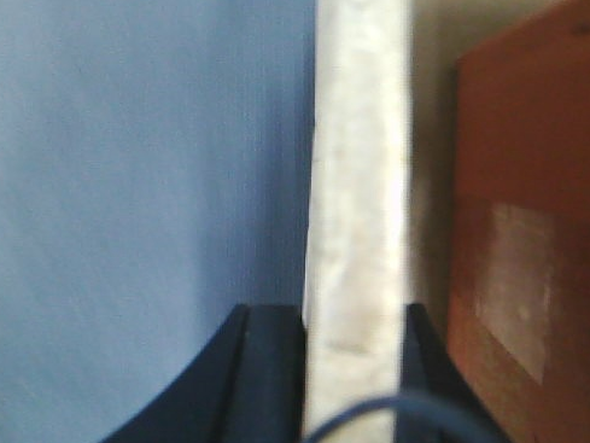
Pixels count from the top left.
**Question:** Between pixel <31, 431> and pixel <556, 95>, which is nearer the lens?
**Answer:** Pixel <556, 95>

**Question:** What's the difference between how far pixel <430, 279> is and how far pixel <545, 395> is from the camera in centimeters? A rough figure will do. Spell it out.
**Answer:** Nine centimetres

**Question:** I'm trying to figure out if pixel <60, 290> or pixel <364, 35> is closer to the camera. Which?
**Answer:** Pixel <364, 35>

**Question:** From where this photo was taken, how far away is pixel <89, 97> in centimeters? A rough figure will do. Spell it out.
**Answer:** Twenty-nine centimetres

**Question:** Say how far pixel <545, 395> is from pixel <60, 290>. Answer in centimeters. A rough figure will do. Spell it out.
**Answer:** Twenty-one centimetres

